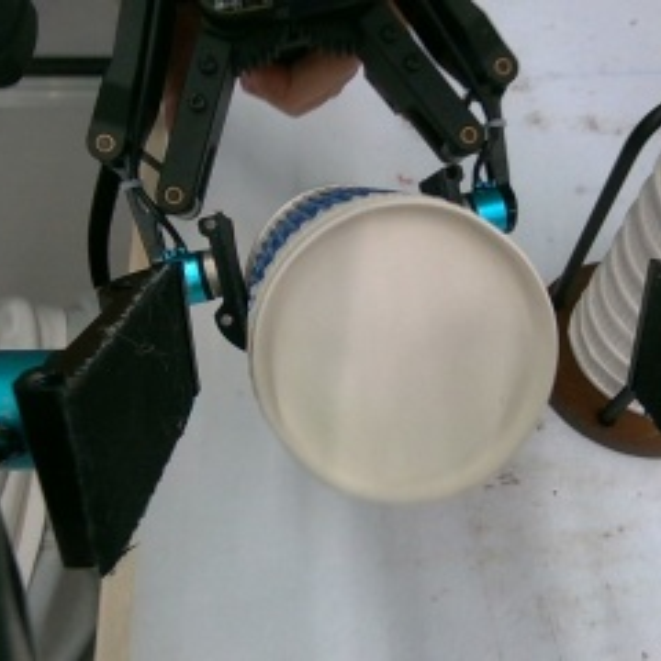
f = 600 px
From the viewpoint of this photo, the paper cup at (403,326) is 4.9 inches away.
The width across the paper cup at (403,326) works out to 2.5 inches.
